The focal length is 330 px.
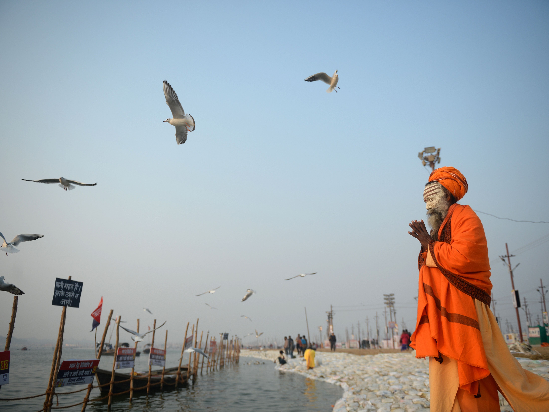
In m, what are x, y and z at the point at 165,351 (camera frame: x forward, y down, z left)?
(14.42, 6.40, 4.81)

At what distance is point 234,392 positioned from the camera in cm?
1548

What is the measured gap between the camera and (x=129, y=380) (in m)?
12.3

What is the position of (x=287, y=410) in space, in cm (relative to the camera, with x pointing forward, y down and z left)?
(1048, 657, -44)

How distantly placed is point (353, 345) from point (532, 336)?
2580 cm

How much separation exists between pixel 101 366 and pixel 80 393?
1885 cm

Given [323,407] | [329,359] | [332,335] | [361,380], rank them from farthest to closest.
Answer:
[332,335] > [329,359] > [361,380] > [323,407]

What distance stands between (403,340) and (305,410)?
539 inches

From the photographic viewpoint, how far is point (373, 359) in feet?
62.4

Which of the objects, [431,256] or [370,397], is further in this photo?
[370,397]

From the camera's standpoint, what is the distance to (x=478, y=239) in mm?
2323

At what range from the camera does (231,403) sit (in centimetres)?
1250

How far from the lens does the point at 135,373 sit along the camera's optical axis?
47.0 feet

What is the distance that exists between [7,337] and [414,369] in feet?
39.3

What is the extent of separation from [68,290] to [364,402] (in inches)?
287

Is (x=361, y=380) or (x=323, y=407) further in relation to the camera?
(x=361, y=380)

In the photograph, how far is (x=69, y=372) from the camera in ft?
22.5

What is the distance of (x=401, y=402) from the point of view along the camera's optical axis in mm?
6978

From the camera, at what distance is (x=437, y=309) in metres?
2.40

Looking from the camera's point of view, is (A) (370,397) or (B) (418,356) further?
(A) (370,397)

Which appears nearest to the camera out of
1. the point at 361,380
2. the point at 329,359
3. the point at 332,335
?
the point at 361,380

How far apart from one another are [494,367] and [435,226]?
1136mm

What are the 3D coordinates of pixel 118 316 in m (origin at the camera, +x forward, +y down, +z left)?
(11.00, 3.72, 5.21)
